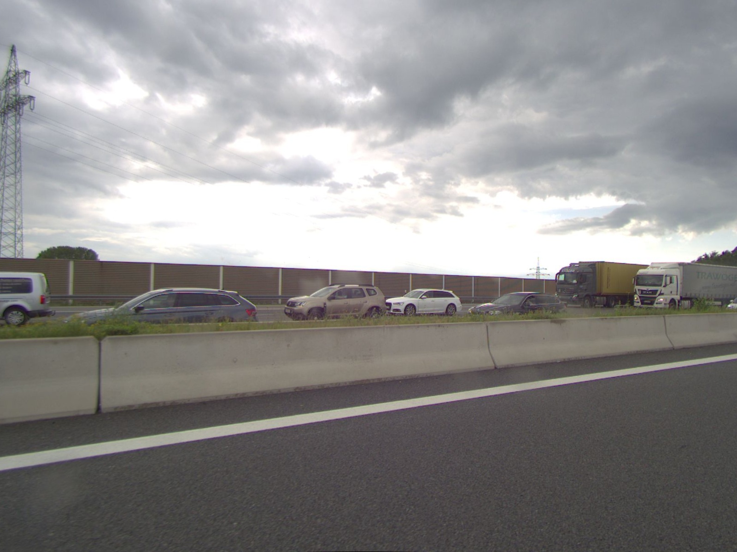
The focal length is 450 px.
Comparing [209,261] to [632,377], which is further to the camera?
[209,261]

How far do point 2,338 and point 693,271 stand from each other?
1888 inches

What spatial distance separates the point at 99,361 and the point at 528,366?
6534 millimetres

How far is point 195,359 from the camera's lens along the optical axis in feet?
18.1

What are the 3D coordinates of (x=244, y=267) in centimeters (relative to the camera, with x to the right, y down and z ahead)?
(-1014, -65, 3698)

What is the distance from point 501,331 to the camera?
8344mm

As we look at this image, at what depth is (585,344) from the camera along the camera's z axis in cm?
949

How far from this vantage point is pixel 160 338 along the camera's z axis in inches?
212

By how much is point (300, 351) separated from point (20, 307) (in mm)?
14647

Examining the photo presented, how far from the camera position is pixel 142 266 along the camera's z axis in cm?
3294

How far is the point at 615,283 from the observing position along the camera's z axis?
4215cm

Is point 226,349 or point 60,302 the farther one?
point 60,302

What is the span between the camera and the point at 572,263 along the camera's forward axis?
40.3m

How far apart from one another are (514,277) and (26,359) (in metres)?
58.9

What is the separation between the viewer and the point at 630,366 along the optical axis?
8184 millimetres

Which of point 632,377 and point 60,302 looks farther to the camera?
point 60,302

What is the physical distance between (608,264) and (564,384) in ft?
130

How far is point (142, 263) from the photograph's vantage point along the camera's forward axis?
108ft

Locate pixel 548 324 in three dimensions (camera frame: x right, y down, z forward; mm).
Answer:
(3594, 944, 9057)

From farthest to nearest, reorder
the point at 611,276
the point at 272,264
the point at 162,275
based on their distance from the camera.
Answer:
the point at 611,276, the point at 272,264, the point at 162,275

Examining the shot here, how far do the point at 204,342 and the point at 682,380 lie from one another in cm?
721

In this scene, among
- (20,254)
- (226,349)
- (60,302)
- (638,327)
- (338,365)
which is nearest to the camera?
(226,349)

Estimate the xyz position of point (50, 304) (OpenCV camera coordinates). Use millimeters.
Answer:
(-11414, 973, 16211)
